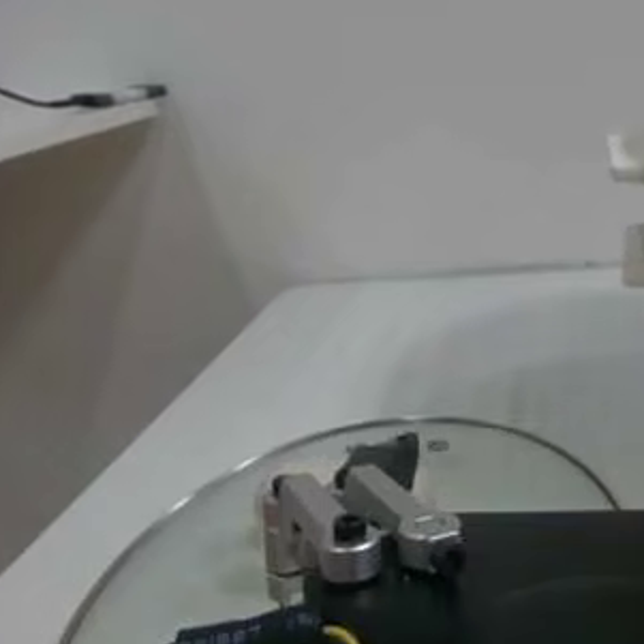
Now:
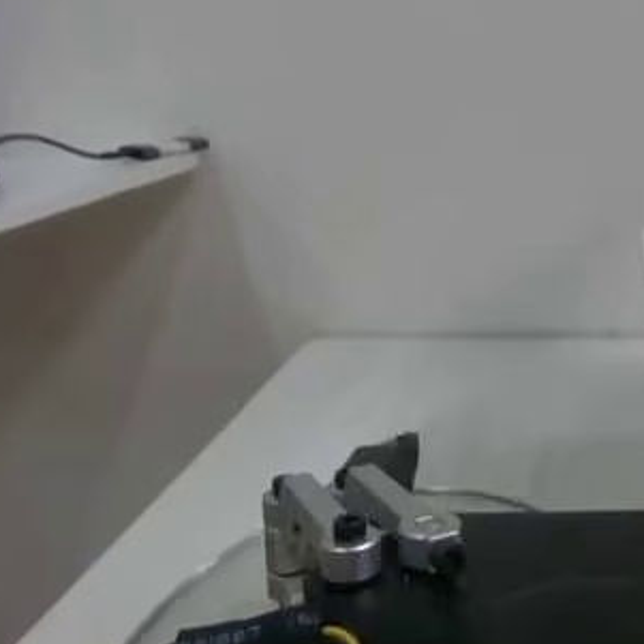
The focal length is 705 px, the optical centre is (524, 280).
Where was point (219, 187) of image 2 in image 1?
[180, 135]
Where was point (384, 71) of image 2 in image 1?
[341, 2]
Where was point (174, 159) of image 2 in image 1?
[130, 106]
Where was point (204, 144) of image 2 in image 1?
[161, 91]
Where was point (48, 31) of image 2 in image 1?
out of view
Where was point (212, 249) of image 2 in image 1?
[178, 200]
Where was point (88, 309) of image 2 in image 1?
[55, 270]
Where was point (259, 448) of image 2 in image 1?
[236, 392]
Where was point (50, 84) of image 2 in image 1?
out of view
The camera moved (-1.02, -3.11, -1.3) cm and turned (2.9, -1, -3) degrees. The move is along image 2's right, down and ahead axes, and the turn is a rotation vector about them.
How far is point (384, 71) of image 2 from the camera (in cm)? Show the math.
In image 1: (341, 2)
Lens distortion: small
Without the rotation = (341, 2) rotated by (-2.9, 1, 3) degrees = (371, 35)
Shift in y = 35 - 71 = -36 px
Pixels from centre = 35 - 280 = -245 px
Depth = (focal length * move down - pixels from centre * move ahead) / shift = (705 * (-3.11) - (-245) * (-1.3)) / (-36) = (-2192.55 - 318.5) / (-36) = -2511.05 / (-36) = 69.8 cm
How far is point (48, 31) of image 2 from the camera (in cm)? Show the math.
In image 1: out of view, so can't triangulate
Estimated depth ≈ 70.9 cm
